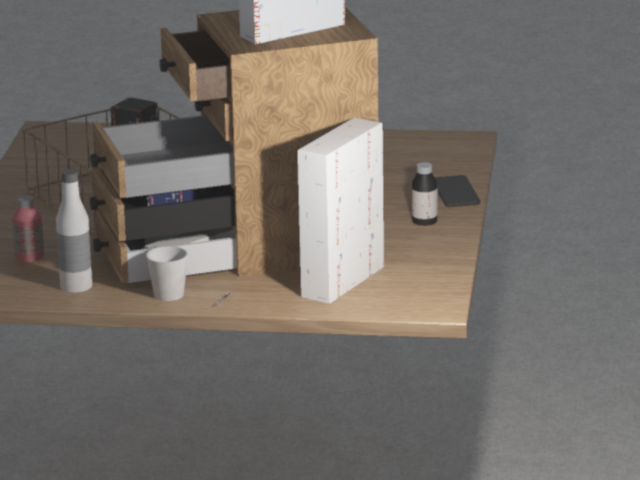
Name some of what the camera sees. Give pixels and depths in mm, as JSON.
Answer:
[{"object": "phone", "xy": [456, 191], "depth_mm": 5366}]

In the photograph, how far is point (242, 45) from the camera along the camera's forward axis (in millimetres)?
4889

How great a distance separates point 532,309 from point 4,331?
1.28 m

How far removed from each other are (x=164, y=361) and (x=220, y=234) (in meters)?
1.17

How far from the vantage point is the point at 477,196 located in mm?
5339

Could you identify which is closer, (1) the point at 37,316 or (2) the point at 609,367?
(1) the point at 37,316

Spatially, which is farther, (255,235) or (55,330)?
(55,330)

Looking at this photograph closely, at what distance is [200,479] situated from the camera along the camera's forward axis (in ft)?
18.55

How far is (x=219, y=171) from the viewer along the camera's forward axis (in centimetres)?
493.6

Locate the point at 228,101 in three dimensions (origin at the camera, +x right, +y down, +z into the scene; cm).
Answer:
(-17.0, -25.7, 490.1)

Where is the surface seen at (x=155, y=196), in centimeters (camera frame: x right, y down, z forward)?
(-31.4, -8.3, 504.5)

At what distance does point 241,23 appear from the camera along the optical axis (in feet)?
16.14

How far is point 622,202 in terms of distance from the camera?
277.74 inches

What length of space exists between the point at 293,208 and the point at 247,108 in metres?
0.23

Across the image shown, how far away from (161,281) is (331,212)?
346 mm

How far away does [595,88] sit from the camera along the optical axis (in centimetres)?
789.1

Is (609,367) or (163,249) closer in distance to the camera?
(163,249)

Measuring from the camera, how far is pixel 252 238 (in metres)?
4.99
